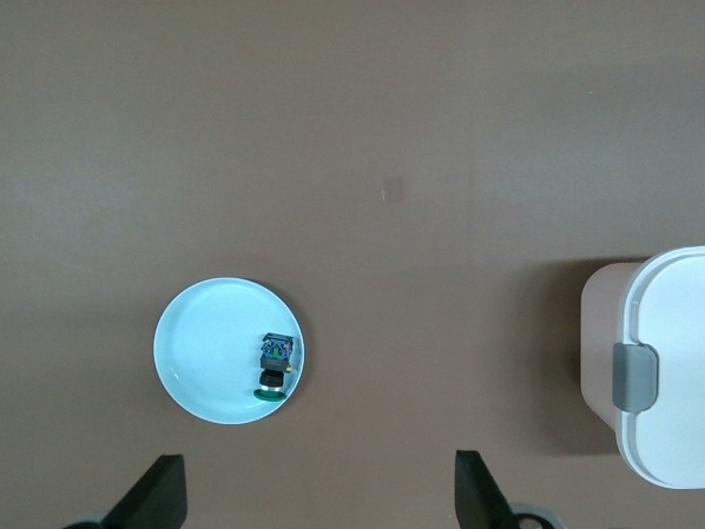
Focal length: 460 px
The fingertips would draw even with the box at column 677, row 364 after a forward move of 26.2 centimeters.
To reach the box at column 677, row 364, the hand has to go right.
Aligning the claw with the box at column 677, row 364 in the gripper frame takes 31.8 centimeters to the right and 3.3 centimeters down.
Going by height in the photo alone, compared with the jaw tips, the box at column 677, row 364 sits higher.
